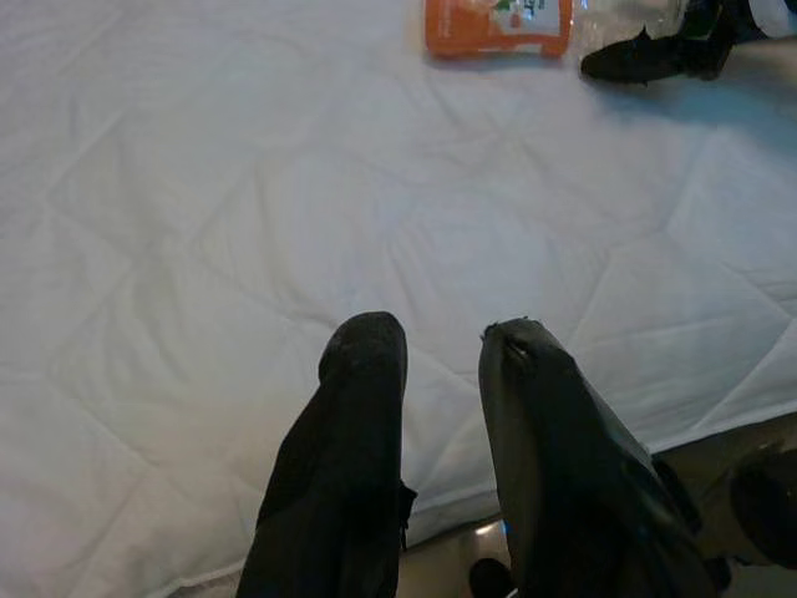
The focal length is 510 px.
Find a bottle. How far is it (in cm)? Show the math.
Position in the image: (496, 24)
Edges: (426, 29), (676, 29)
Size in pixels = 676 - 426 = 250 px
True size ≈ 16.6 cm
Distance = focal length * true size / size in pixels = 510 * 16.6 / 250 = 33.9 cm
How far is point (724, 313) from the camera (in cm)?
30.2
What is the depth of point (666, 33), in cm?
33.1
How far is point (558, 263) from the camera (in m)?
0.307
